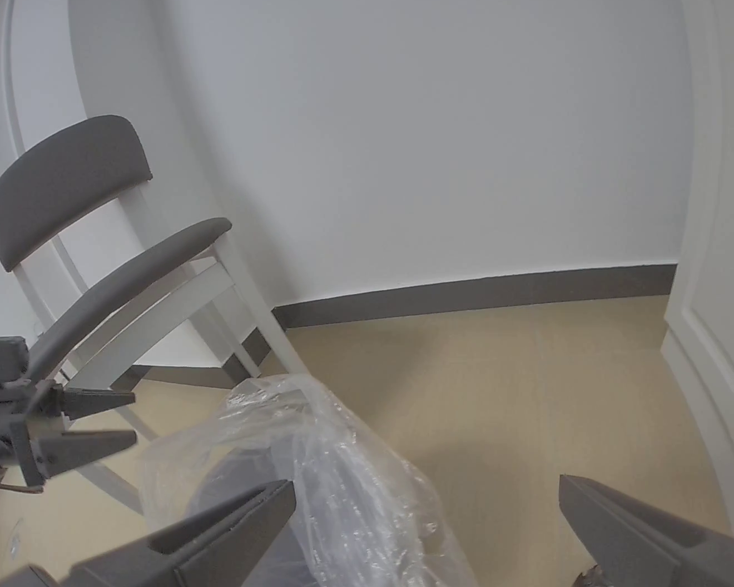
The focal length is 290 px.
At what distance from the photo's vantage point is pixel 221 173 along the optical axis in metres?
0.774

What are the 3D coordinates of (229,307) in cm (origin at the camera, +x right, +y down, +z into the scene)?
(-39.5, 3.2, 80.5)

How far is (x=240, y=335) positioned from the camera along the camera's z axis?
0.822m

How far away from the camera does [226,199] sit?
81.5 cm

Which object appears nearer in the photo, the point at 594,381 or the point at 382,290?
the point at 594,381

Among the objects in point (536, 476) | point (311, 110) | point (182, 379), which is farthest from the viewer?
point (182, 379)

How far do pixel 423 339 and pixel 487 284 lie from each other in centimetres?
21.5

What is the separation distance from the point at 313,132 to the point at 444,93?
0.985ft

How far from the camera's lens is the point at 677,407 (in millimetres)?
283

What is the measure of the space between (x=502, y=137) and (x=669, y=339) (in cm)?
51.9

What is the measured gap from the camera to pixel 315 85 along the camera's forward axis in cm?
58.1

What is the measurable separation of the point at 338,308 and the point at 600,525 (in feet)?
2.811

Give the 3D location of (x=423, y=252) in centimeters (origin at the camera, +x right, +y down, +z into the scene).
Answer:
(13.9, -10.4, 70.5)

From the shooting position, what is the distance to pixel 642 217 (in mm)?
454

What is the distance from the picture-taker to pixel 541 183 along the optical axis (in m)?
0.522

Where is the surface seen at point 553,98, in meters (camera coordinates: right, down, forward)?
(0.332, -0.393, 0.430)

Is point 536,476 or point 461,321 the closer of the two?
point 536,476

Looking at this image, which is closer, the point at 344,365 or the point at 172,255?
the point at 172,255

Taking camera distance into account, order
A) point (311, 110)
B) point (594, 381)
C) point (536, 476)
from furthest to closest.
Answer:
point (311, 110), point (594, 381), point (536, 476)

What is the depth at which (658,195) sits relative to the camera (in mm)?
416

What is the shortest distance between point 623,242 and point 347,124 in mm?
676

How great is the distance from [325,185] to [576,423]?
28.79 inches

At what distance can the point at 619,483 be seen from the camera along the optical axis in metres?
0.249
